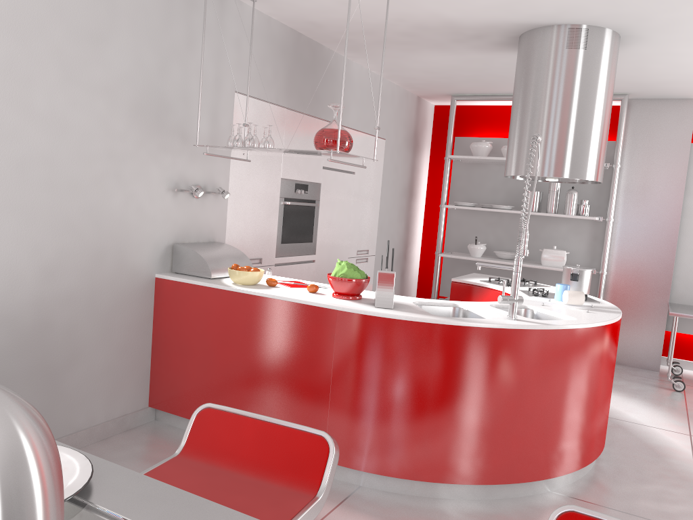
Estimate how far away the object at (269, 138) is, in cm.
334.8
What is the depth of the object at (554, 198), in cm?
585.3
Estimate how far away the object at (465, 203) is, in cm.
625.2
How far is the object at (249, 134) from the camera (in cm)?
330.9
